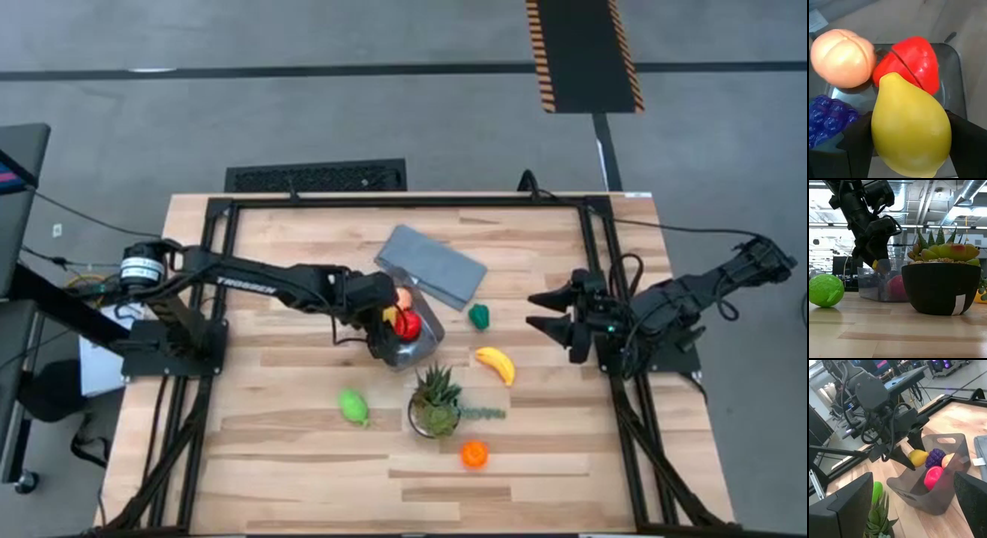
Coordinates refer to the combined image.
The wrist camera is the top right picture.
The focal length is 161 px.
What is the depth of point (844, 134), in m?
0.072
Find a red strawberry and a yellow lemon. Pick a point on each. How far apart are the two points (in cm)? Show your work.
Red strawberry: pixel (910, 63), depth ~ 12.5 cm
Yellow lemon: pixel (910, 127), depth ~ 7.5 cm
Difference in the image plane ~ 3.9 cm
Depth difference = 12.5 - 7.5 = 5.0 cm
Straight-line distance = sqrt(difference in the image plane**2 + depth difference**2) = sqrt(3.9**2 + 5.0**2) = 6.3 cm
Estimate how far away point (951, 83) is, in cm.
18.6
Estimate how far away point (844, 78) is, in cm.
12.8
